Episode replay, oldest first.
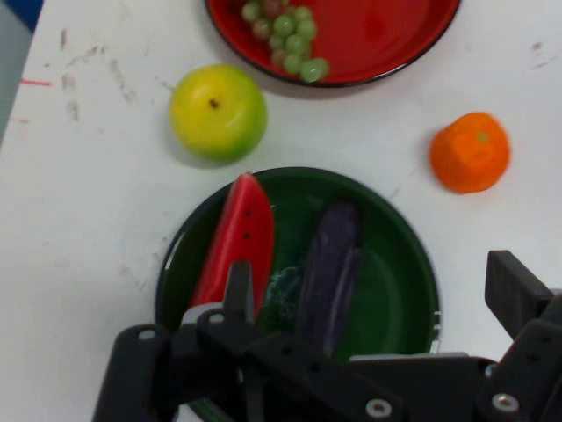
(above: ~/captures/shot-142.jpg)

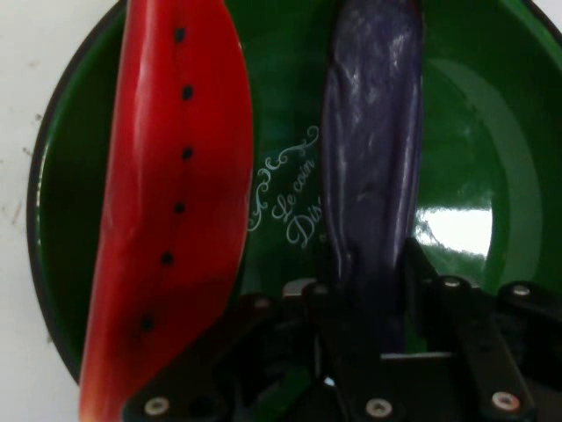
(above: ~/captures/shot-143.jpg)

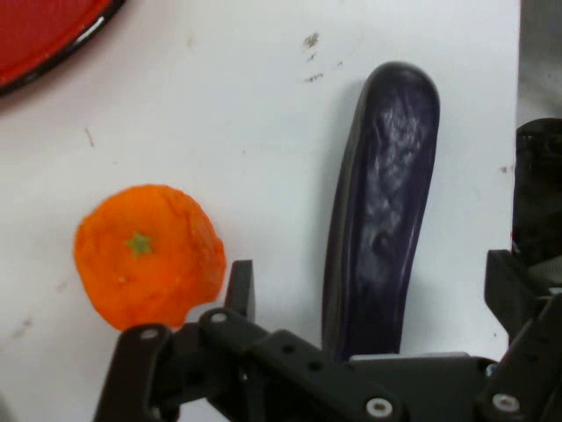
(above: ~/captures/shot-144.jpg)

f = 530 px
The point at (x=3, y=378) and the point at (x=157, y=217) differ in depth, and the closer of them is the point at (x=157, y=217).
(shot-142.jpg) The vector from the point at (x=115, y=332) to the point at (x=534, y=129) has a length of 40.1 cm.
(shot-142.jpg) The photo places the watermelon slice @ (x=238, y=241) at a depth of 39.0 cm.
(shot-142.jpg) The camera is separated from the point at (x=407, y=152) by 46.9 cm.
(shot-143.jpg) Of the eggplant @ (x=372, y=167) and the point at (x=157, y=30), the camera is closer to the point at (x=157, y=30).
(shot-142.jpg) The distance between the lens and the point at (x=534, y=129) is 46.7 cm.
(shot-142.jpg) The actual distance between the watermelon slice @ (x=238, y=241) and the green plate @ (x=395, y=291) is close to 13.6 cm.
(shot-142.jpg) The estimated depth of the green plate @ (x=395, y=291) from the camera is 42.9 cm.
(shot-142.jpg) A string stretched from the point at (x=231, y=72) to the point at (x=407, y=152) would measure 16.7 cm.
